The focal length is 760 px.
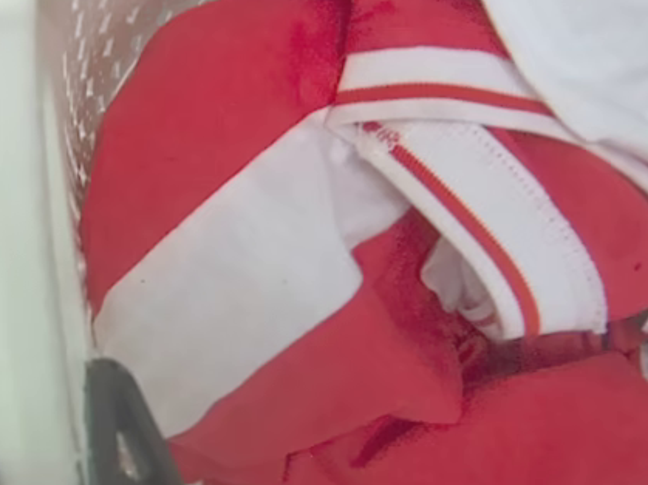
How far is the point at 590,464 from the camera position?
25.4cm

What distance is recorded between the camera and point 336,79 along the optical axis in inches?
9.57

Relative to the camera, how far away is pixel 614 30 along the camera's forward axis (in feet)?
0.82

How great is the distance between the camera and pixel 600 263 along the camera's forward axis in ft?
0.82

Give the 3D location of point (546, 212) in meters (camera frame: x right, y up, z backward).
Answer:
(0.060, 0.007, -0.245)

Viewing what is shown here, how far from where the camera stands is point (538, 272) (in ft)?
0.80

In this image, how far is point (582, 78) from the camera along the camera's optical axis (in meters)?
0.25

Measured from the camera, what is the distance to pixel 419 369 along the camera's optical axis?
0.775 ft

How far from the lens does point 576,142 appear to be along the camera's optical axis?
0.827 feet

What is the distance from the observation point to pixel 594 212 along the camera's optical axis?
0.25 m

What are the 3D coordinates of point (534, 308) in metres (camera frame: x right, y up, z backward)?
(0.057, -0.020, -0.244)

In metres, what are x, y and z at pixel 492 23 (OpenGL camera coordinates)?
(0.045, 0.061, -0.249)
